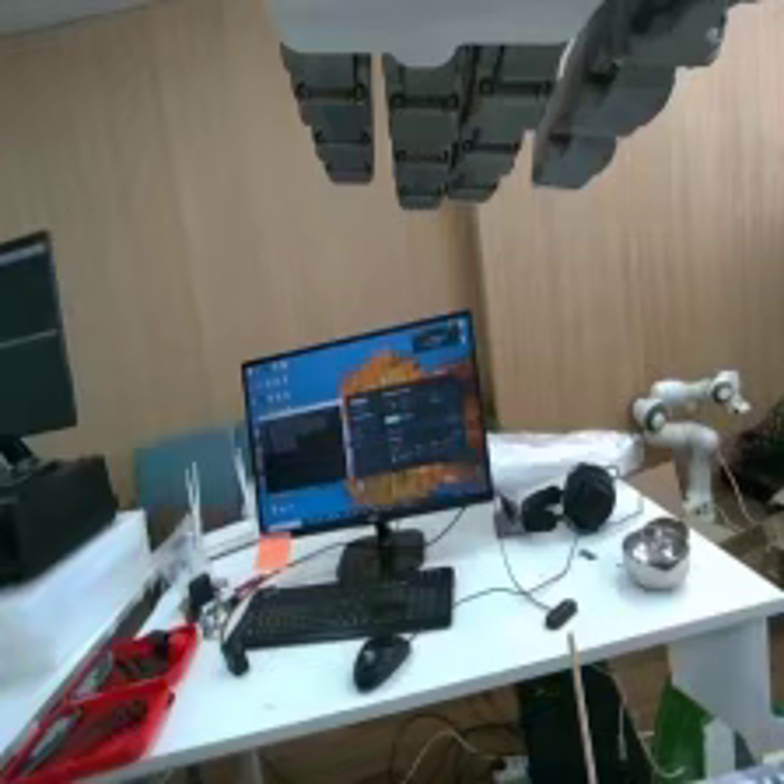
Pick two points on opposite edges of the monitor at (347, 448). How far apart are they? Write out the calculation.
True size ≈ 53.7 cm
Edges: (252, 459), (485, 433)
Size in pixels = √((485 - 252)² + (459 - 433)²) = 234 px
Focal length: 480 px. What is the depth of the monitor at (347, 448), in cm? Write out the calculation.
Depth = focal length · true size / size in pixels = 480 · 53.7 / 234 = 110.2 cm
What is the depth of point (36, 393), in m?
1.055
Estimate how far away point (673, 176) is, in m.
2.602
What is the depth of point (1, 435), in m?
1.079
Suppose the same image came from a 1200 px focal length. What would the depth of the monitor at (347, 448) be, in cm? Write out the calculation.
Depth = focal length · true size / size in pixels = 1200 · 53.7 / 234 = 275.4 cm
